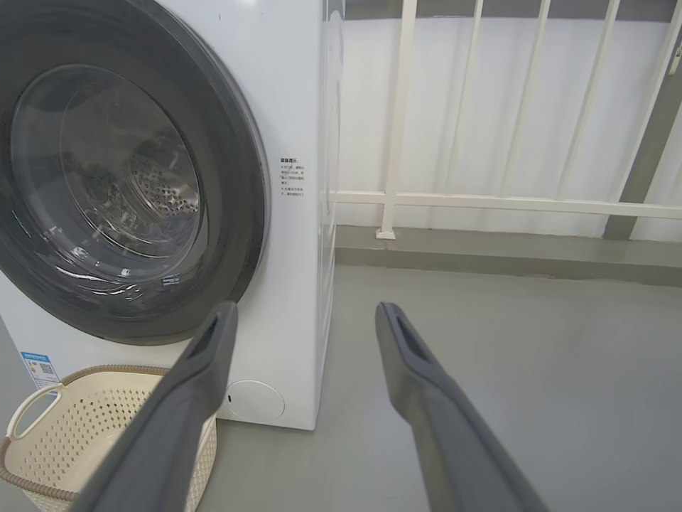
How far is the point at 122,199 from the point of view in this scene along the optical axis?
0.456 metres

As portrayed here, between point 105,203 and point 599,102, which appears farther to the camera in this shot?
point 599,102

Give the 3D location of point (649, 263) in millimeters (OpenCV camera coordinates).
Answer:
(966, 23, 1173)

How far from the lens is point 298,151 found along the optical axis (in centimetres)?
40.0

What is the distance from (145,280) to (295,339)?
9.12 inches

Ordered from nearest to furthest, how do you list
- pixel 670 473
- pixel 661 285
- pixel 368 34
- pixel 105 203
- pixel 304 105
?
1. pixel 304 105
2. pixel 105 203
3. pixel 670 473
4. pixel 368 34
5. pixel 661 285

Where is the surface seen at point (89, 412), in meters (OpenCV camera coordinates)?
(-0.427, 0.268, 0.532)

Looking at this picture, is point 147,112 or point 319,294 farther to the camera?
point 319,294

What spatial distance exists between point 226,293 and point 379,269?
2.625 feet

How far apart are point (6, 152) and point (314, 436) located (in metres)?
0.644

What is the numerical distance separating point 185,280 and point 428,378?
1.410ft

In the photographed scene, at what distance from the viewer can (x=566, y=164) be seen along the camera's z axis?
46.16 inches

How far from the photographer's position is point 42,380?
1.924ft

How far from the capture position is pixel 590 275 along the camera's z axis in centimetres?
122.0

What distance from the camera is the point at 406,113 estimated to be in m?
1.067

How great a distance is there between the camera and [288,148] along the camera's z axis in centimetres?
39.9

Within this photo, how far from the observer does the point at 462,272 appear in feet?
3.988

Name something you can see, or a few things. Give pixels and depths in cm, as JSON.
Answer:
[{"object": "white railing", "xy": [481, 203], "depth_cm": 119.9}]
